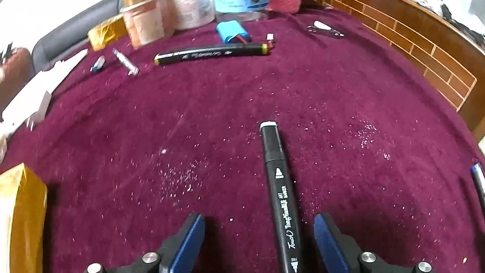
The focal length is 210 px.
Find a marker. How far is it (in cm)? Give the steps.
Location: (286, 224)
Opposite edges: (275, 234), (300, 230)
Span in the image = √((300 - 275)² + (234 - 230)²) = 25 px
True span ≈ 1.4 cm
Depth = focal length × true span / span in the image = 210 × 1.4 / 25 = 11.8 cm
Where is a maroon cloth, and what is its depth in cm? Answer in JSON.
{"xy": [128, 154], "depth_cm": 15.4}
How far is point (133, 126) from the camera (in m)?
0.173
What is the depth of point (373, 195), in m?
0.133
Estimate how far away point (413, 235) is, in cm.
11.4
